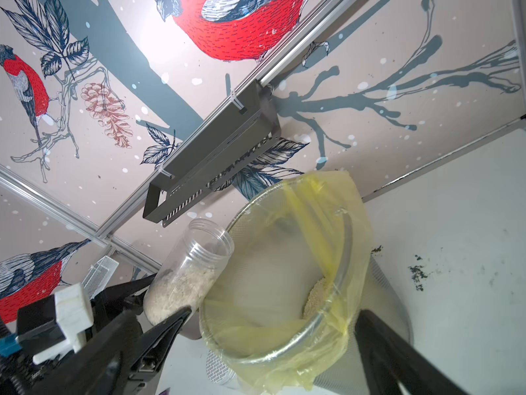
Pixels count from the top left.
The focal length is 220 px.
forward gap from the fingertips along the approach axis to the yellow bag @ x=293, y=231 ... 307 mm.
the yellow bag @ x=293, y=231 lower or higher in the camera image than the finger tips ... Higher.
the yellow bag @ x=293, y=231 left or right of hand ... Right.
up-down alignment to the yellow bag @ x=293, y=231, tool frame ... Down: 172 mm.
